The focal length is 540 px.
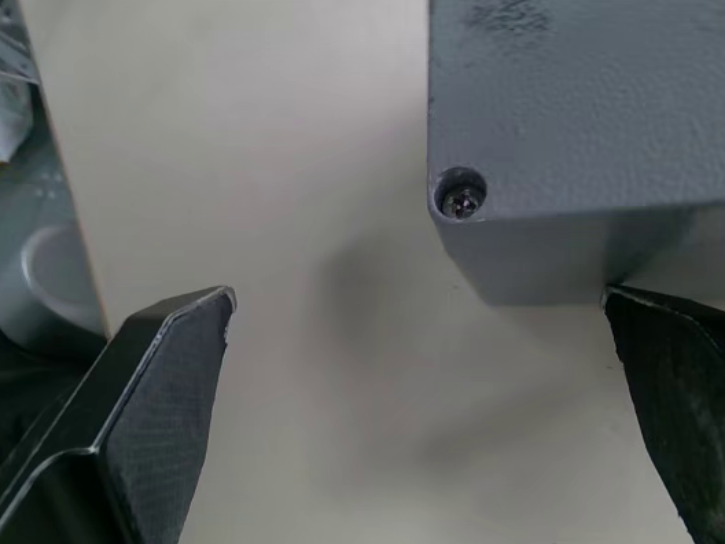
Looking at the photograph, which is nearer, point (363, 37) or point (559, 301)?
point (559, 301)

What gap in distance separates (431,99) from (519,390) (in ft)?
0.20

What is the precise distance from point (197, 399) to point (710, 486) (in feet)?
0.24

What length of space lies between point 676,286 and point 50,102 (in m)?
0.20

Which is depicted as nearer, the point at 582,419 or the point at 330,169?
the point at 582,419

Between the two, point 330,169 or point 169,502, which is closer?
point 169,502

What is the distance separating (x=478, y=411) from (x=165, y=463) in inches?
2.56

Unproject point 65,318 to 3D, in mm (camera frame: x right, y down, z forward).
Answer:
(-177, 27, 325)

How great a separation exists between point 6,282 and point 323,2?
280 mm

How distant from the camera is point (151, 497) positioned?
6.8 centimetres

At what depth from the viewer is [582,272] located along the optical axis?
91 mm

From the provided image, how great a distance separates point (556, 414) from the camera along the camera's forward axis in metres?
0.10

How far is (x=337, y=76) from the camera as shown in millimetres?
153

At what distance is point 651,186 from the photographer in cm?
6.6

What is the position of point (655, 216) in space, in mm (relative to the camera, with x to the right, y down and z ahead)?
(38, -7, 67)

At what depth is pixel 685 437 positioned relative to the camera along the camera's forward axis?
7.5cm

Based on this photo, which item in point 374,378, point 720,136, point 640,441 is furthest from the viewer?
point 374,378

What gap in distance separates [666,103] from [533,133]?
1.7 cm

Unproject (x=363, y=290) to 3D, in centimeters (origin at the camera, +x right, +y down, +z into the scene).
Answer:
(0.0, 0.4, 13.1)

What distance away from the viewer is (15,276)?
33.0 centimetres

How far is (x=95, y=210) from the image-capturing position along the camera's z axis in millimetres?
172

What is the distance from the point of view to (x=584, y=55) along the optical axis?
0.07 m

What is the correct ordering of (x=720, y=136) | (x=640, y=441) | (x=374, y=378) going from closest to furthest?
(x=720, y=136) → (x=640, y=441) → (x=374, y=378)
